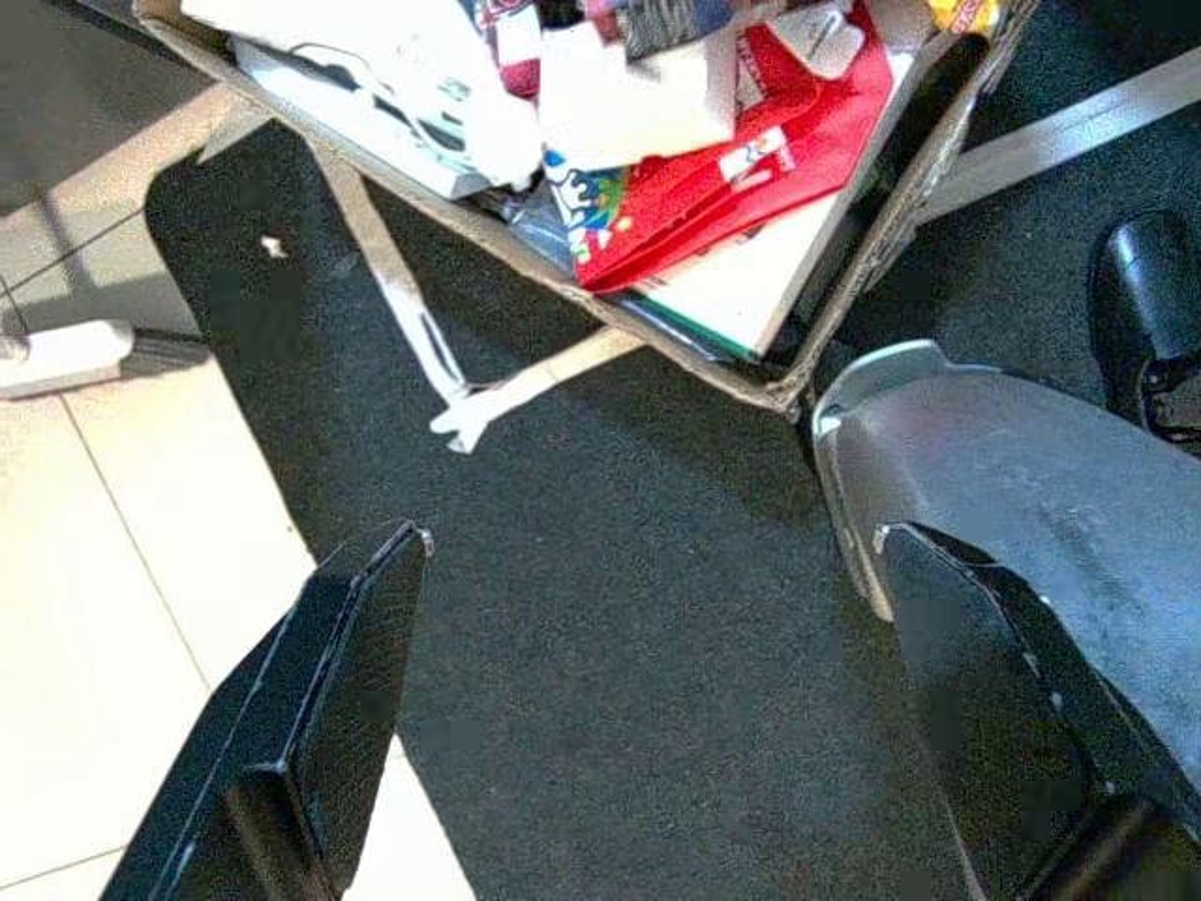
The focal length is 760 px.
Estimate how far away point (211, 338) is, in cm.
69.0
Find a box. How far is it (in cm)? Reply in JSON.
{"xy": [774, 389], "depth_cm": 43.0}
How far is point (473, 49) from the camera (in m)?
0.47
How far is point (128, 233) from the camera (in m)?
0.70
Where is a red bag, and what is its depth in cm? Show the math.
Position in the image: (640, 216)
Edges: (563, 214), (886, 66)
Apparent size = √((886 − 563)² + (214 − 66)²) = 355 px
True size ≈ 19.4 cm
Distance from the camera = focal length × true size ÷ apparent size = 760 × 19.4 ÷ 355 = 41.5 cm
